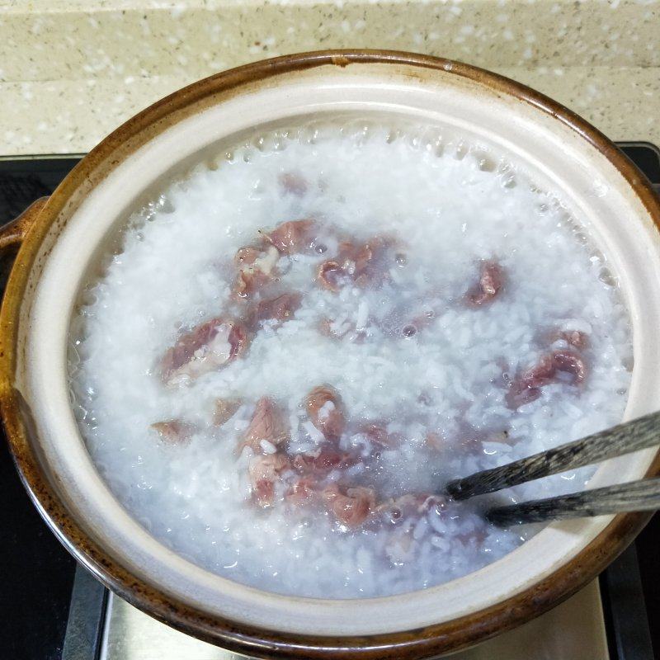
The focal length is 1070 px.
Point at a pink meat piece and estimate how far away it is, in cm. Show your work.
Position in the image: (204, 350)
Endpoints: (161, 372), (244, 328)
Apparent span = sqrt((244 - 161)^2 + (372 - 328)^2) = 94 px
Physical span ≈ 3.4 cm
Depth = focal length * physical span / apparent span = 1070 * 3.4 / 94 = 38.7 cm
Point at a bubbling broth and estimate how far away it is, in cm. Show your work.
Position in the image: (341, 358)
Endpoints: (82, 420), (618, 292)
Apparent span = sqrt((618 - 82)^2 + (420 - 292)^2) = 551 px
Physical span ≈ 20.2 cm
Depth = focal length * physical span / apparent span = 1070 * 20.2 / 551 = 39.2 cm
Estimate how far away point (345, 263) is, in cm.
41.1
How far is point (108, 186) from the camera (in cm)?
39.9
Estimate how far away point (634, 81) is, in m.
0.518
